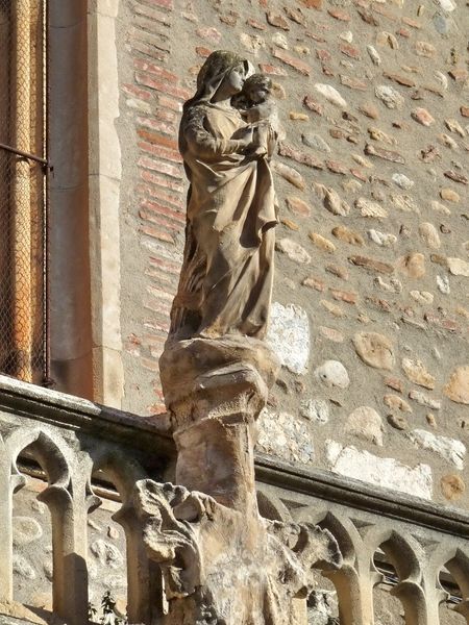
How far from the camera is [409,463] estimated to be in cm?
2175

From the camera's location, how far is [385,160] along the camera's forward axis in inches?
905

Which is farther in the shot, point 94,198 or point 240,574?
point 94,198

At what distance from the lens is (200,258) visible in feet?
57.3

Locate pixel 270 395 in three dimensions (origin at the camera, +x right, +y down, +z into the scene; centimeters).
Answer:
(16, 36, 2107)

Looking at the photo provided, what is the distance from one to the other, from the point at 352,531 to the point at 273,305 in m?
3.79

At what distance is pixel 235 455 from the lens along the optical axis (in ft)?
54.4

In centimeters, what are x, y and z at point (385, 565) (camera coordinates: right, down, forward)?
(63, 106, 2027)

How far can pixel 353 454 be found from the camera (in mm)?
21440

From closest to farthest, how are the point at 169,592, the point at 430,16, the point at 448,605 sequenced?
the point at 169,592, the point at 448,605, the point at 430,16

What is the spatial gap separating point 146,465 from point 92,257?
154 inches

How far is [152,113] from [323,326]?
1.25 metres

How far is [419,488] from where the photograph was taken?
71.2 ft

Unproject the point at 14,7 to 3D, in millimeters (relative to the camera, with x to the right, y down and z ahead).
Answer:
(-993, -1373, 21833)

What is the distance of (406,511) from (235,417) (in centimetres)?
159

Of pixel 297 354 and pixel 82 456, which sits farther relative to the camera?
pixel 297 354

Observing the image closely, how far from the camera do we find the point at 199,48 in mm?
22114

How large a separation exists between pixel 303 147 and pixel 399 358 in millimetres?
1121

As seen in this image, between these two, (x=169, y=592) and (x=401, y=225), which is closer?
(x=169, y=592)

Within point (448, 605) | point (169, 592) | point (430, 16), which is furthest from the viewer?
point (430, 16)

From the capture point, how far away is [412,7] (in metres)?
23.9

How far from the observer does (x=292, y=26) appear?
22.9m

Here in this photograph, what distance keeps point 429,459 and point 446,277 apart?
1303mm
